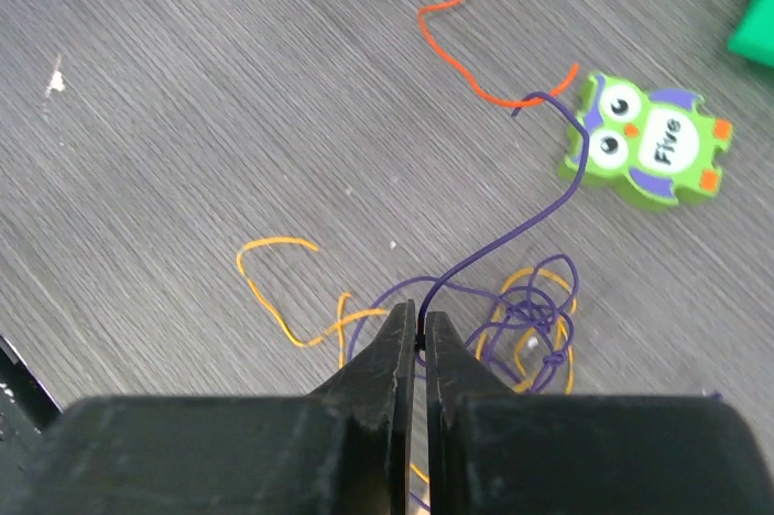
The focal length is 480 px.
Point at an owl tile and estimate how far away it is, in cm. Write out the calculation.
Location: (658, 142)
Edge pixels: (590, 134), (714, 159)
Size in pixels = sqrt((714 - 590)^2 + (159 - 134)^2) = 126 px
Actual size: about 5.7 cm
Depth = focal length * actual size / size in pixels = 480 * 5.7 / 126 = 21.7 cm
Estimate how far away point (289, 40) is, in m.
0.245
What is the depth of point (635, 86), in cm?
21.8
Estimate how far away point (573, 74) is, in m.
0.238
